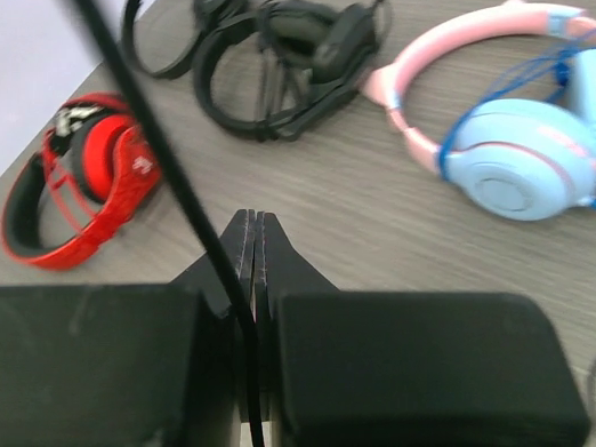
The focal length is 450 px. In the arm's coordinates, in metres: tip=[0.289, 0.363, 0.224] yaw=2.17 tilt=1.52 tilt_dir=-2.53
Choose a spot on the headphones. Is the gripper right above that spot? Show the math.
Headphones: pixel (530, 160)
Going straight down, the gripper lands at: (368, 369)
Error right in the picture: about 0.124 m
Error up in the picture: about 0.092 m
Picture right, in the arm's axes = (cos(yaw), sin(yaw)) = (cos(2.17), sin(2.17)) = (-0.564, 0.826)
Picture up, in the arm's axes = (-sin(yaw), cos(yaw)) = (-0.826, -0.564)
Move = error right * picture right + error up * picture up = 0.124 * (-0.564, 0.826) + 0.092 * (-0.826, -0.564) = (-0.146, 0.051) m
New position = tip + move = (0.289, 0.363) + (-0.146, 0.051) = (0.143, 0.414) m
Length of the move = sqrt((-0.146)^2 + 0.051^2) = 0.155 m
Lined up (within 0.02 m)? 0.155 >= 0.02, so no
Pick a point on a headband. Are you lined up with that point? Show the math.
Headband: pixel (517, 17)
Going straight down, the gripper lands at: (368, 369)
Error right in the picture: about 0.174 m
Error up in the picture: about 0.265 m
Picture right, in the arm's axes = (cos(yaw), sin(yaw)) = (cos(2.17), sin(2.17)) = (-0.564, 0.826)
Picture up, in the arm's axes = (-sin(yaw), cos(yaw)) = (-0.826, -0.564)
Move = error right * picture right + error up * picture up = 0.174 * (-0.564, 0.826) + 0.265 * (-0.826, -0.564) = (-0.317, -0.006) m
New position = tip + move = (0.289, 0.363) + (-0.317, -0.006) = (-0.028, 0.357) m
Length of the move = sqrt((-0.317)^2 + (-0.006)^2) = 0.317 m
Lined up (within 0.02 m)? 0.317 >= 0.02, so no
